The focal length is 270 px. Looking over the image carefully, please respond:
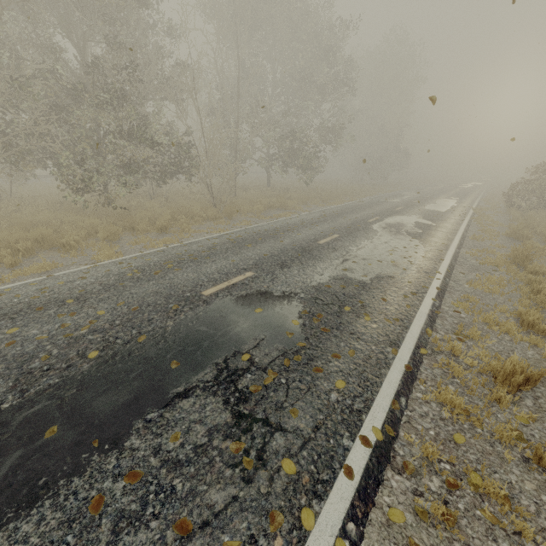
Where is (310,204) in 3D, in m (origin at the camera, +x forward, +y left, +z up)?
(19.39, -2.70, 4.88)

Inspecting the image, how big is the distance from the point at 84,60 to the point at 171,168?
5574 mm

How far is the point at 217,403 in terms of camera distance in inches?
122

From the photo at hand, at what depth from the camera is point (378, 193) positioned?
28703mm

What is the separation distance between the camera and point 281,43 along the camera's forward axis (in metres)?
22.0

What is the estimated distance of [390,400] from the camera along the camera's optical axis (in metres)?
3.34

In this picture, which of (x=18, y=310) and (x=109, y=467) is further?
(x=18, y=310)

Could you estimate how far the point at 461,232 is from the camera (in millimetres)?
12078

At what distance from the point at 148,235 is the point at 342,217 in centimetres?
891

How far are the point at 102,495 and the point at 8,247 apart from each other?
9.39m

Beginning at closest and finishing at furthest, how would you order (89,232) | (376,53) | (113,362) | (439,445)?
1. (439,445)
2. (113,362)
3. (89,232)
4. (376,53)

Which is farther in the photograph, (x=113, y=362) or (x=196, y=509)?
(x=113, y=362)

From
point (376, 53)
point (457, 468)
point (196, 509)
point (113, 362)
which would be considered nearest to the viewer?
point (196, 509)

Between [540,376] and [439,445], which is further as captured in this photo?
[540,376]

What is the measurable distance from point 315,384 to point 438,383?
5.71ft

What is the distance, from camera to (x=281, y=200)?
17078 mm

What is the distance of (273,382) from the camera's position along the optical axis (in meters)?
3.44

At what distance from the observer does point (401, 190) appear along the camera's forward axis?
30656 mm

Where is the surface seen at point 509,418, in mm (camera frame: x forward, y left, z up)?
(3340, -2896, -1780)

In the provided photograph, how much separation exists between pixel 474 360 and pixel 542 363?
42.2 inches

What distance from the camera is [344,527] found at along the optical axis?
7.13 ft

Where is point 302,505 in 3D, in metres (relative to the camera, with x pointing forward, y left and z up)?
(2.27, -0.24, -1.93)
